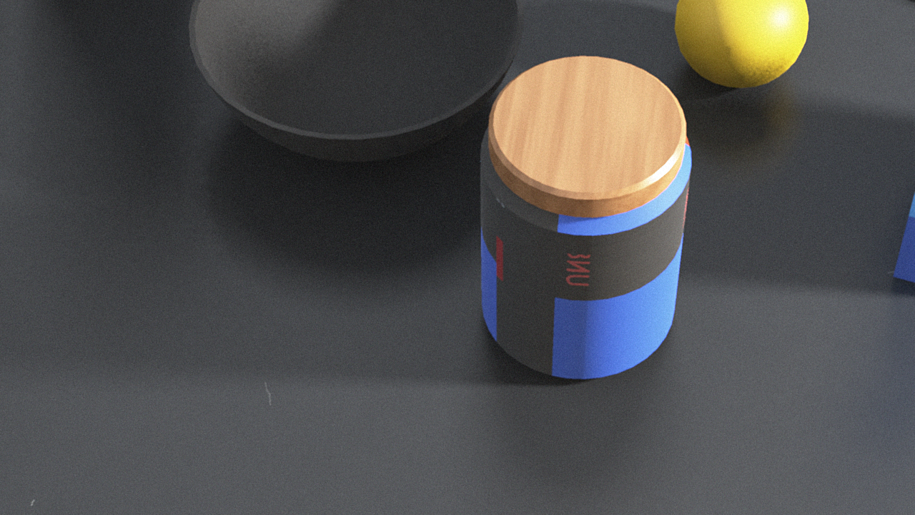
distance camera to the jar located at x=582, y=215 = 76.4 cm.
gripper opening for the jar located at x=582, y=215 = 8.6 cm.
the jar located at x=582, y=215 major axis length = 14.5 cm.
